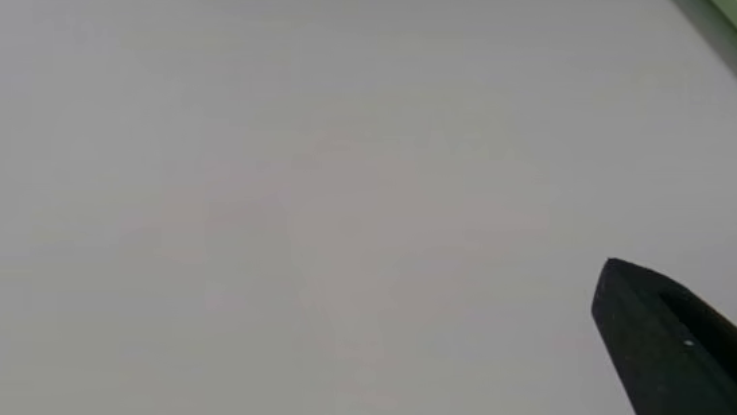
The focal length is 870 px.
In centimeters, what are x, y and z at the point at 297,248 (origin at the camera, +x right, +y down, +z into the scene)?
(-2.2, 1.2, 26.3)

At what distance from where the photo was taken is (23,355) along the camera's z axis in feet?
0.732

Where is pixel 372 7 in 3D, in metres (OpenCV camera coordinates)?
(0.000, -0.084, 0.387)

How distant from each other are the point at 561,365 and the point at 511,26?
182 mm

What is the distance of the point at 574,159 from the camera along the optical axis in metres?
0.303

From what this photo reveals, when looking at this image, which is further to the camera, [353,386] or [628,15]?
[628,15]

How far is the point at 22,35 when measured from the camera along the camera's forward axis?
365 millimetres

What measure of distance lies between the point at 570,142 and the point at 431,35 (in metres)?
0.085

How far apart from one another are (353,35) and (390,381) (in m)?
0.183

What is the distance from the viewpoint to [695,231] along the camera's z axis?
0.277 meters

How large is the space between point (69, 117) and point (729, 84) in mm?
237

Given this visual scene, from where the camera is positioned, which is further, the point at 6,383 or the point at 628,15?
the point at 628,15

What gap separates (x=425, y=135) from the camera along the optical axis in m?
0.311

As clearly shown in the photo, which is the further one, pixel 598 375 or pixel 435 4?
pixel 435 4

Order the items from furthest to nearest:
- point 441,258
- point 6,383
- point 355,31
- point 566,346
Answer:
point 355,31 → point 441,258 → point 566,346 → point 6,383

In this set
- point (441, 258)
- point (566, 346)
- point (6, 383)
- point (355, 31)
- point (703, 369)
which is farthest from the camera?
point (355, 31)

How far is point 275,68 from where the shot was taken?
34.5 cm

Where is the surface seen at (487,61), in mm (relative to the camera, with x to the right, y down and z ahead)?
(42, -54, 351)

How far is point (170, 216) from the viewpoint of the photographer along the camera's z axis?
27.2 cm

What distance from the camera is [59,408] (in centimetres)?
21.0

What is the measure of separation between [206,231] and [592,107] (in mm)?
146

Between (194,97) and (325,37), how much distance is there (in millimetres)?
66

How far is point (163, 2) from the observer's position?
15.28 inches
